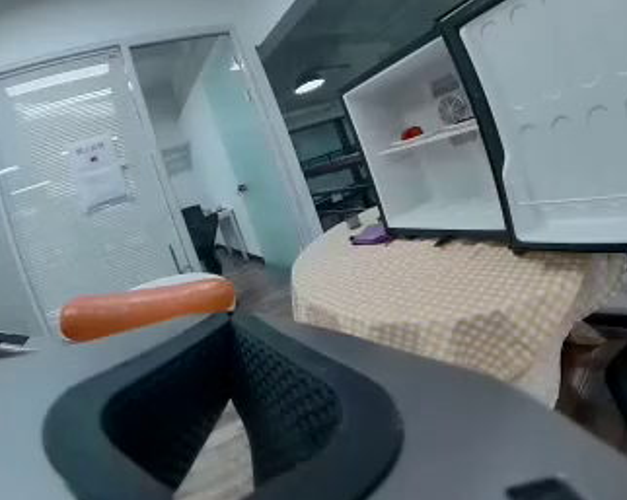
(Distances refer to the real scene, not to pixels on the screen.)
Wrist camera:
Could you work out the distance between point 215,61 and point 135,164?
Point 215,61 and point 135,164 sit about 4.1 feet from each other.

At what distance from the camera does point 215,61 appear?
The z-distance from the camera to point 215,61 is 6.9 feet.

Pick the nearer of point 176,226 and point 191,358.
When point 176,226 and point 191,358 are compared by distance to the camera, the closer is point 191,358.

